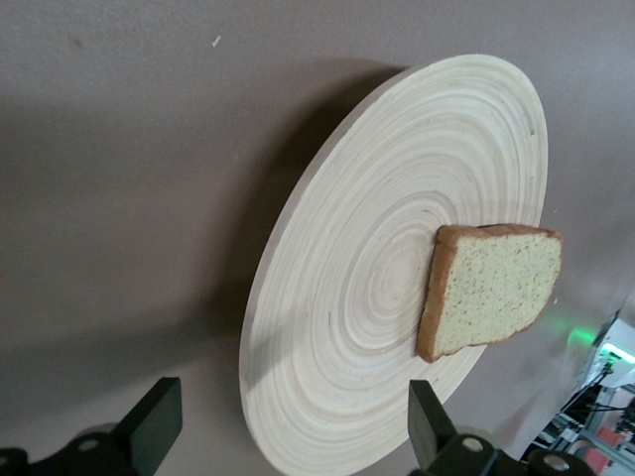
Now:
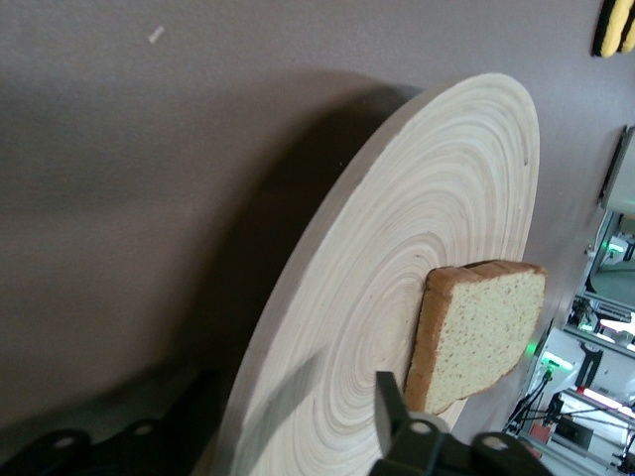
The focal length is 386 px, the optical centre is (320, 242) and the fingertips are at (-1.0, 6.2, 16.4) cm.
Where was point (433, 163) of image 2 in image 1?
[428, 129]
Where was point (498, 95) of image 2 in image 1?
[485, 72]
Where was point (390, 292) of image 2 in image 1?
[399, 238]
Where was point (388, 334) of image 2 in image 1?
[400, 276]
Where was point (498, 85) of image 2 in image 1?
[481, 64]
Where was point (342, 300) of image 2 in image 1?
[351, 235]
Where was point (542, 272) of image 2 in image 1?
[556, 236]
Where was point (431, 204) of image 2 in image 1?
[434, 166]
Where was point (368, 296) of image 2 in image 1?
[377, 237]
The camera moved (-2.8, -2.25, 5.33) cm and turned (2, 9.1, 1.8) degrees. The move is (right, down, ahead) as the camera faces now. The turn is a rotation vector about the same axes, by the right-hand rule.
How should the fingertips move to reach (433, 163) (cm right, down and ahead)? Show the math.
Same point in image 1: (428, 129)
Lens distortion: small
With the camera's turn undone = (428, 129) rotated by (-2, -9.1, -1.8) degrees = (360, 144)
Disparity in x = 360 - 433 = -73 px
Pixels from centre = 360 - 320 = 40 px
Depth = (focal length · move right - pixels from centre · move ahead) / disparity = (386 · (-2.8) - 40 · 5.33) / (-73) = (-1080.8 - 213.2) / (-73) = -1294 / (-73) = 17.7 cm
Right of the camera = (x - centre x) · depth / focal length = (433 - 320) · 17.7 / 386 = 5.2 cm
Down from the camera = (y - centre y) · depth / focal length = (163 - 242) · 17.7 / 386 = -3.6 cm
Offset = (right, down, depth) - fingertips = (5.2, -3.6, 17.7) - (-1.0, 6.2, 16.4) = (6.2, -9.8, 1.3) cm
Would the fingertips close on that exact spot? no
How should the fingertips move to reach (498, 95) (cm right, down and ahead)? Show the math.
Same point in image 1: (485, 72)
Lens distortion: small
With the camera's turn undone = (485, 72) rotated by (-2, -9.1, -1.8) degrees = (410, 92)
Disparity in x = 410 - 498 = -88 px
Pixels from centre = 410 - 320 = 90 px
Depth = (focal length · move right - pixels from centre · move ahead) / disparity = (386 · (-2.8) - 90 · 5.33) / (-88) = (-1080.8 - 479.7) / (-88) = -1560.5 / (-88) = 17.7 cm
Right of the camera ≈ 8.3 cm
Down from the camera ≈ -6.8 cm
Offset = (right, down, depth) - fingertips = (8.3, -6.8, 17.7) - (-1.0, 6.2, 16.4) = (9.3, -13.0, 1.3) cm
Would the fingertips close on that exact spot? no
